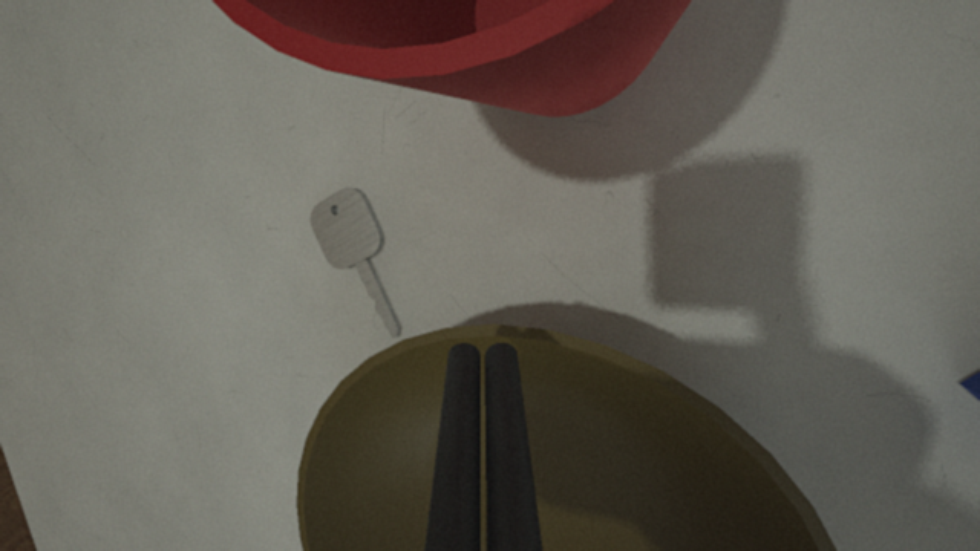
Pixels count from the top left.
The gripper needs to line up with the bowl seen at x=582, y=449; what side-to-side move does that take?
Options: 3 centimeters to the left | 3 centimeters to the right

3 centimeters to the right

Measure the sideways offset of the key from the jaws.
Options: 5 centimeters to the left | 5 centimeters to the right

5 centimeters to the left

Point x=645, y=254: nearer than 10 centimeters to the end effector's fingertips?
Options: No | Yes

Yes

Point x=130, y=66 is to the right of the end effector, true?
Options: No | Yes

No

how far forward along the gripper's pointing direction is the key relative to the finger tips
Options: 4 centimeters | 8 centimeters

8 centimeters

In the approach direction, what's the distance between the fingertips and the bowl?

3 centimeters

